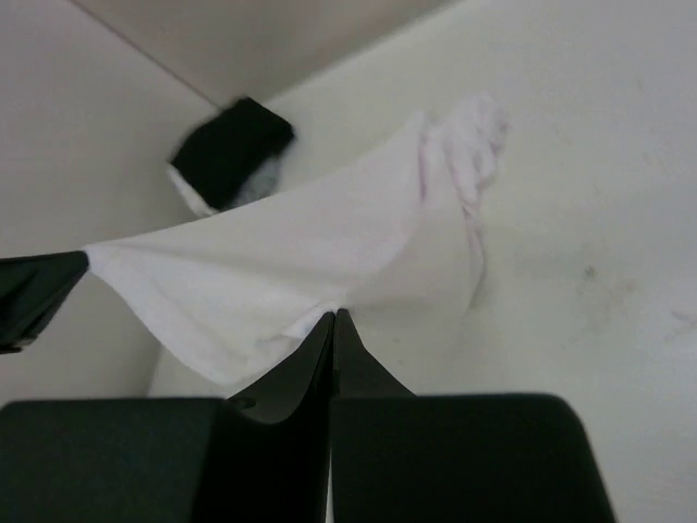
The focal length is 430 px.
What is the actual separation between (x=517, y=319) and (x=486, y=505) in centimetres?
38.6

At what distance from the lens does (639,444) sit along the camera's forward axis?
0.298 m

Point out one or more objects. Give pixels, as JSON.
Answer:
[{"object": "clothes", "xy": [283, 245]}]

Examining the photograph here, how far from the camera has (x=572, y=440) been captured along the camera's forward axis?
32 mm

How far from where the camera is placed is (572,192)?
0.394m

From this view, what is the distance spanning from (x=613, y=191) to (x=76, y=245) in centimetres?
82.3

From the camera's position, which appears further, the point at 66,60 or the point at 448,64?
the point at 66,60

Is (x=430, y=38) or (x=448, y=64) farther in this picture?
(x=430, y=38)

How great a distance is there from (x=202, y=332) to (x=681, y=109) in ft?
1.416

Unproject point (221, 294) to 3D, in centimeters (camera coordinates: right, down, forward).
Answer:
(-9.5, 2.2, 31.5)

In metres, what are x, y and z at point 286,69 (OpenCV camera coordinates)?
(-0.126, -0.391, 0.849)

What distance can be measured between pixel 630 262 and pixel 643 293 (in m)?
0.028

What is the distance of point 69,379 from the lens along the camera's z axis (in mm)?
734

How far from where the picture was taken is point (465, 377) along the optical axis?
39.9cm

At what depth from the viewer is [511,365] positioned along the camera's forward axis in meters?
0.375

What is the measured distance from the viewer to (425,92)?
0.574 m

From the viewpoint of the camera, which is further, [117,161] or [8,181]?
[117,161]

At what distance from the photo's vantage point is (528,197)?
42.1cm
